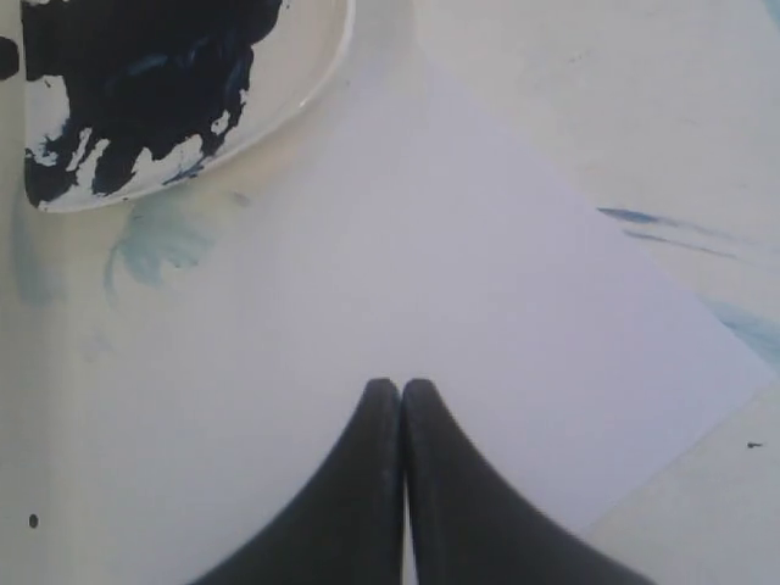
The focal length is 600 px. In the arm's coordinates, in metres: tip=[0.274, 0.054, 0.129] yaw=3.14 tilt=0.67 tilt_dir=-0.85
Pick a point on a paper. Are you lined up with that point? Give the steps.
Paper: pixel (488, 233)
Spot straight below the gripper: (530, 393)
Offset right in the picture ≈ -0.016 m
Offset up in the picture ≈ 0.062 m
Picture right, in the arm's axes = (cos(yaw), sin(yaw)) = (cos(3.14), sin(3.14)) = (-1.000, 0.002)
Picture up, in the arm's axes = (-sin(yaw), cos(yaw)) = (-0.002, -1.000)
Move = offset right × picture right + offset up × picture up = -0.016 × (-1.000, 0.002) + 0.062 × (-0.002, -1.000) = (0.016, -0.062) m
Target = tip + move = (0.274, 0.054) + (0.016, -0.062) = (0.290, -0.008) m
Length of the move = √(0.016² + (-0.062)²) = 0.064 m
Lined up (within 0.02 m)? 0.064 ≥ 0.02, so no
